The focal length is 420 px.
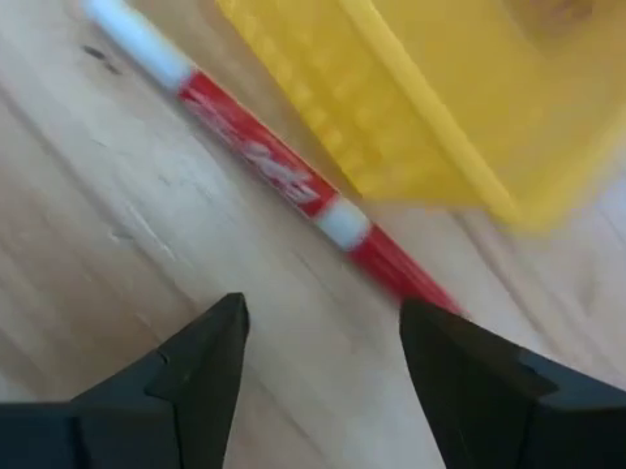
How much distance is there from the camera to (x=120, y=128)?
0.336ft

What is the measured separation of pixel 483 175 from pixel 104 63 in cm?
9.2

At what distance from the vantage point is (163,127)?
106 mm

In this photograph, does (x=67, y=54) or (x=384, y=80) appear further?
(x=67, y=54)

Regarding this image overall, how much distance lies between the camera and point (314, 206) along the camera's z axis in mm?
112

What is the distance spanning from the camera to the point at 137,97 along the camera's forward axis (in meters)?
0.10

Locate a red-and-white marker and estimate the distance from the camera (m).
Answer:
(277, 167), 0.108 m

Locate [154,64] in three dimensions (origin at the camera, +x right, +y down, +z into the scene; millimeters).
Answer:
(-39, -42, 102)

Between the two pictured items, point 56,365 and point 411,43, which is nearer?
point 56,365

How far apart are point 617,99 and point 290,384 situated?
0.323 ft

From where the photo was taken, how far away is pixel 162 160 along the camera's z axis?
0.10 m

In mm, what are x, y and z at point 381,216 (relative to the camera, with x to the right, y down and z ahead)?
(20, -5, 126)

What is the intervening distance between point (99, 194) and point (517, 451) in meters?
0.10

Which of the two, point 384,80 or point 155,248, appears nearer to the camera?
point 384,80

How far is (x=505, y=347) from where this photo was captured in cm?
7.8

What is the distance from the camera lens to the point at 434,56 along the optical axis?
0.442ft

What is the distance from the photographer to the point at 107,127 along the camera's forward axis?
0.10 m

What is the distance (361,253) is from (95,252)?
0.07 meters
